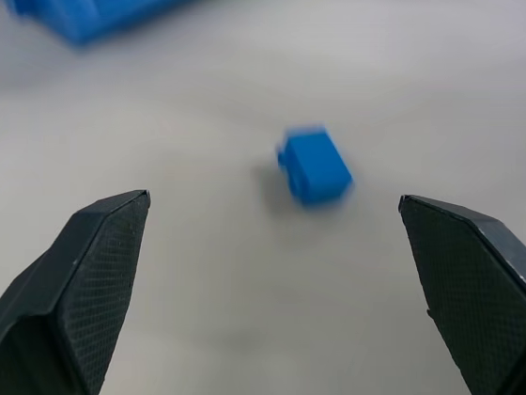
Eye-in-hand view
**Question:** So how long's the block? Reply in plain English.
**Answer:** I make the block about 3.5 cm.

**Question:** Before I do anything, I need to know how wide the block is. Reply in plain English.
**Answer:** Somewhere near 2.5 cm.

**Question:** Tell me the distance from the viewpoint to the block. Reply in plain English.
**Answer:** The camera is 15.5 cm from the block.

